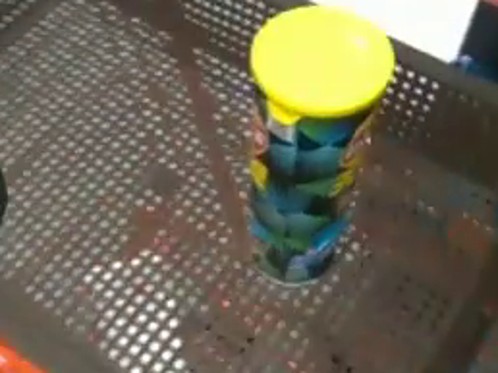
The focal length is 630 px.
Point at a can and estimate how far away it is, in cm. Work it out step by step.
Position in the image: (323, 53)
Opposite edges: (254, 144), (368, 145)
Span in the image = sqrt((368 - 254)**2 + (145 - 144)**2) = 114 px
Real span ~ 6.4 cm
Distance from the camera = focal length * real span / span in the image = 630 * 6.4 / 114 = 35.4 cm
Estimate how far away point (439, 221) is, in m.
0.509
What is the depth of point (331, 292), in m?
0.487
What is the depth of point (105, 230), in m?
0.518
